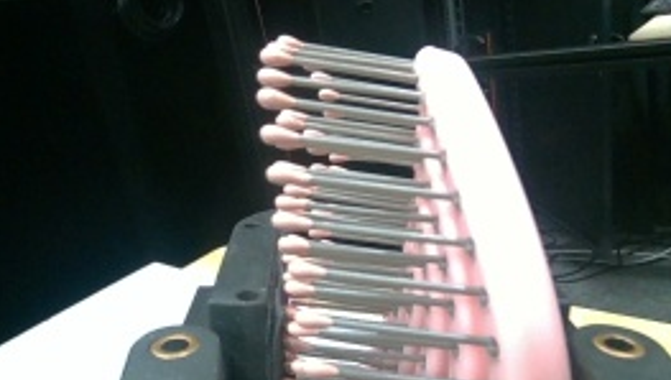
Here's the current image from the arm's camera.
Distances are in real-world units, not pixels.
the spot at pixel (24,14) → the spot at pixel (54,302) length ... 0.59 meters.
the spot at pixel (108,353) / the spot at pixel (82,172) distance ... 0.87 meters.
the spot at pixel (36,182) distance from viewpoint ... 1.12 meters.
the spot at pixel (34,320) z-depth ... 1.13 meters.
